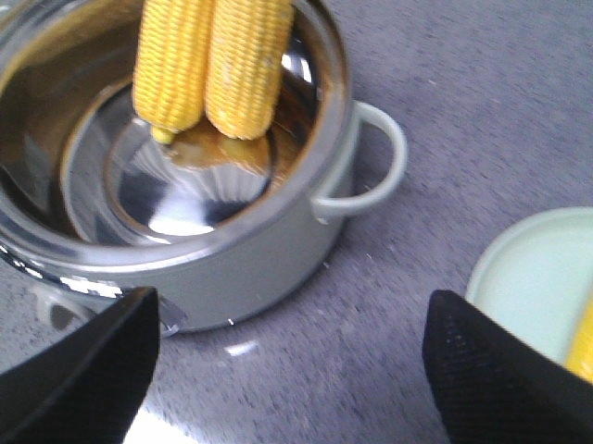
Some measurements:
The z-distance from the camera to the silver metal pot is 32.0 centimeters.
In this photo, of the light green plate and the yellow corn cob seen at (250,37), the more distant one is the light green plate.
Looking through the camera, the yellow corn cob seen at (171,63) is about 29.6 centimeters away.
